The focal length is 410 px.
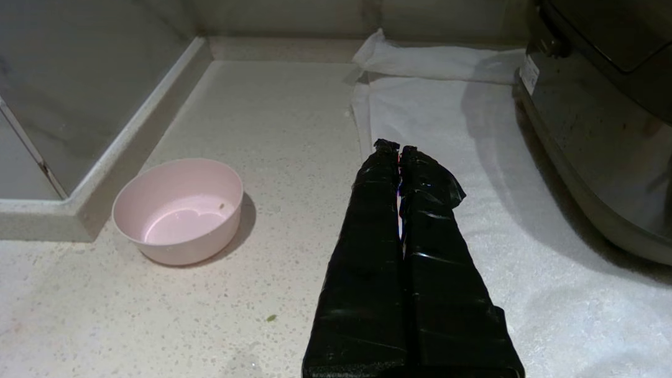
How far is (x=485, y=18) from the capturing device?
628 mm

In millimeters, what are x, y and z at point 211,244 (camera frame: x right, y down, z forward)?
(-112, 50, 372)

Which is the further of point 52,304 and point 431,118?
point 431,118

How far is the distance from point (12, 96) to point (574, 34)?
47.7 cm

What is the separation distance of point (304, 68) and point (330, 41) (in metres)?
0.062

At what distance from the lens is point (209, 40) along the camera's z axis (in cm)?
66.3

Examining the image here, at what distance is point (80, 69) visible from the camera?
15.63 inches

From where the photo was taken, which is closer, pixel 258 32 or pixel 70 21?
pixel 70 21

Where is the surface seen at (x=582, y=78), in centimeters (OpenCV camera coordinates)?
(22.1, -9.9, 35.0)

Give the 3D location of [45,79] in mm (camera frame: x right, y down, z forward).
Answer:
(-248, -93, 358)

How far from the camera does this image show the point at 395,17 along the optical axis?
2.084 feet

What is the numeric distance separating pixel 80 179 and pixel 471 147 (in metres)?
0.427

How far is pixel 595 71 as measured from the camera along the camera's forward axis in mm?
331

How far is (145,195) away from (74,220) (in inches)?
2.48

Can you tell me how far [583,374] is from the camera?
11.64 inches

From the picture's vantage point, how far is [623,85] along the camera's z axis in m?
0.294

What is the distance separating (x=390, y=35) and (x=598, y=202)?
43.4 cm

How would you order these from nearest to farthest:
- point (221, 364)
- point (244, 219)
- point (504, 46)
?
point (221, 364), point (244, 219), point (504, 46)

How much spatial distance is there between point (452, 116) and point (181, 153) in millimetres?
351

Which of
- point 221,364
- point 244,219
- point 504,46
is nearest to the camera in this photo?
point 221,364

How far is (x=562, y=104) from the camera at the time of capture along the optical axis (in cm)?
38.5

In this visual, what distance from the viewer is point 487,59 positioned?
60.5 centimetres
